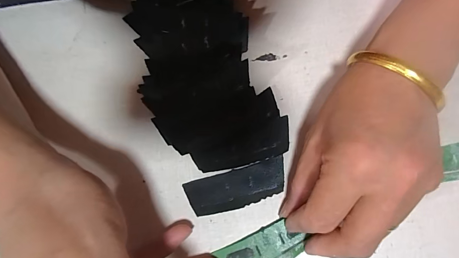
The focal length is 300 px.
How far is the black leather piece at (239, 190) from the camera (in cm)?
21.8
